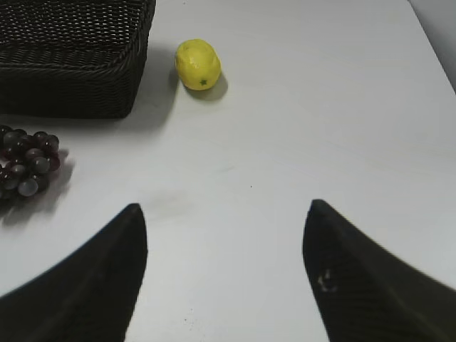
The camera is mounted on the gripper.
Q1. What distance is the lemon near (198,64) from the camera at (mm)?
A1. The picture puts the lemon near (198,64) at a depth of 476 mm.

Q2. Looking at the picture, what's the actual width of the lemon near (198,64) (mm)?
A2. The real-world width of the lemon near (198,64) is close to 62 mm.

